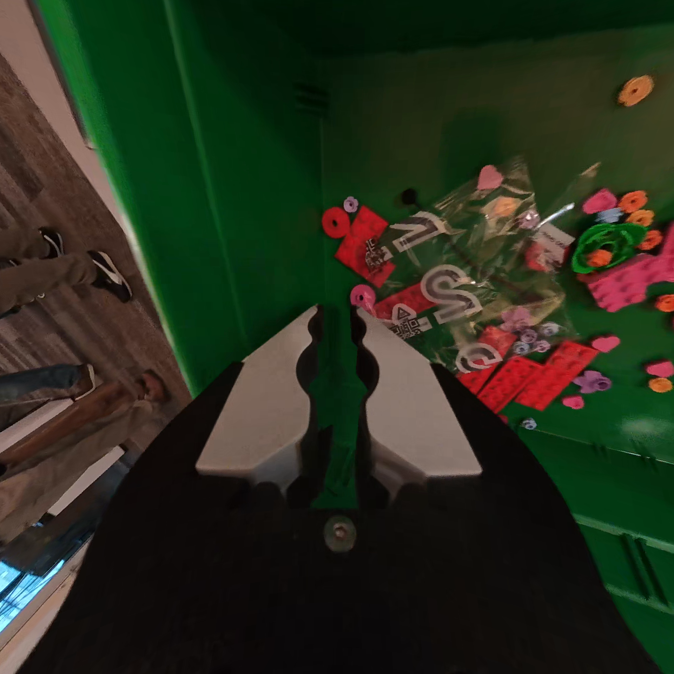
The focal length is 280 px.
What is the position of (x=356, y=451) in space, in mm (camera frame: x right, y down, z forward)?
(13, 74, 183)

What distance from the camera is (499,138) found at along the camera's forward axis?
0.373 feet

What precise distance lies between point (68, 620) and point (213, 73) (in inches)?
4.83

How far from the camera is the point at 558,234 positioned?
0.12 m

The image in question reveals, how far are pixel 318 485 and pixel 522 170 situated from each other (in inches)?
6.99

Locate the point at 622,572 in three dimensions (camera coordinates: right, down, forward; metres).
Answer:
(0.131, 0.108, 0.130)

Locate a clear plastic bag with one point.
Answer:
(470, 270)

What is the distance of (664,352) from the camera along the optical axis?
13.3 centimetres

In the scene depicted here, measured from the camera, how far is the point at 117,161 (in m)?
0.07

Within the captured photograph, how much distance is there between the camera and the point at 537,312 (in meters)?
0.14

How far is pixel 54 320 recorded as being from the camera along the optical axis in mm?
2019

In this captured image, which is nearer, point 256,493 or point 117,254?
point 256,493

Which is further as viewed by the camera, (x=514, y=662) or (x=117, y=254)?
(x=117, y=254)

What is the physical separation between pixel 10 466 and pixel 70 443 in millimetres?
328

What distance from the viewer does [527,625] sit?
0.132 feet

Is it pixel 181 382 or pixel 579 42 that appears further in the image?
pixel 181 382

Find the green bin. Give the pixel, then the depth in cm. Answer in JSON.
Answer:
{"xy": [237, 164], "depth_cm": 9.4}

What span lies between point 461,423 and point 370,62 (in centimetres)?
14.2

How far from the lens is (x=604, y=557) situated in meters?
0.13
